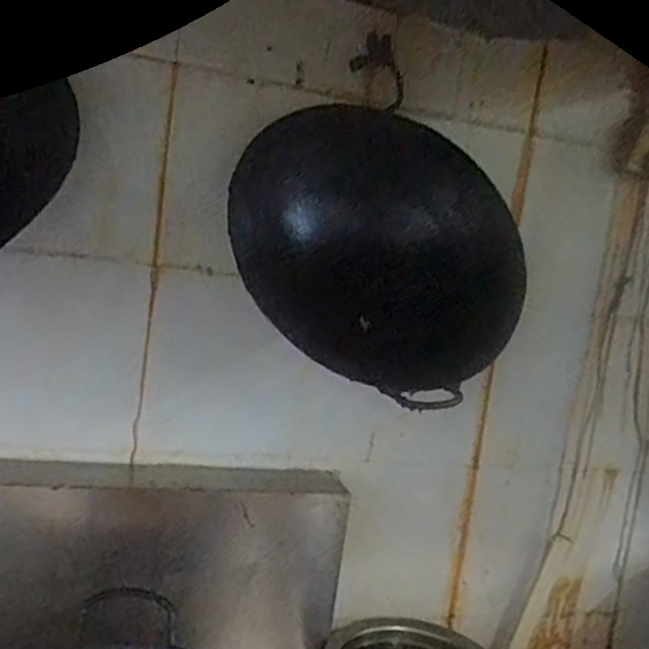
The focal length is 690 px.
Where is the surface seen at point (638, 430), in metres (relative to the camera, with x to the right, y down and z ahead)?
(0.812, 0.274, 1.781)

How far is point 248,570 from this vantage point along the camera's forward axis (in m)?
1.165

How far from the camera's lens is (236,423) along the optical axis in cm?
122.6

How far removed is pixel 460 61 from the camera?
3.869 ft

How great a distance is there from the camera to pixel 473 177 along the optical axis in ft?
3.852

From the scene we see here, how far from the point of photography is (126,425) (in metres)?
1.142

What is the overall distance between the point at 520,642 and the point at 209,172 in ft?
4.190

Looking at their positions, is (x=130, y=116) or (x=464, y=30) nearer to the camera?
(x=130, y=116)

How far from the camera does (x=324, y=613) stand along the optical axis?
1305mm

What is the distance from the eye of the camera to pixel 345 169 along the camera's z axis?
46.06 inches

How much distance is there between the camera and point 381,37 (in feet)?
3.675

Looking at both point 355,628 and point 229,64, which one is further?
point 355,628

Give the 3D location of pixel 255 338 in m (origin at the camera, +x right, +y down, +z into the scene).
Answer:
(-0.116, 0.023, 1.157)

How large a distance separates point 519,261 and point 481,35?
387 millimetres

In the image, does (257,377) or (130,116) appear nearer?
(130,116)

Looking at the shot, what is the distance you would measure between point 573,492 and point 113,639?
1.167m

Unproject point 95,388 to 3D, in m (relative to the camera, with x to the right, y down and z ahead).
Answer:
(-0.371, 0.104, 1.116)

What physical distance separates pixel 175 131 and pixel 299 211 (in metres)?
0.232

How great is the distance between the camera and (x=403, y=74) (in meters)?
1.151

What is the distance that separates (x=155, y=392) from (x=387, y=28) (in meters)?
0.728

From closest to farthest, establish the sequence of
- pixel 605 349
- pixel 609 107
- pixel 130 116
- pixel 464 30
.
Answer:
pixel 130 116, pixel 464 30, pixel 609 107, pixel 605 349

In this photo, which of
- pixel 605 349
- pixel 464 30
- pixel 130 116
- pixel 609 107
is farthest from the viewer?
pixel 605 349

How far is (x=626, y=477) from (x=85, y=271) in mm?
1403
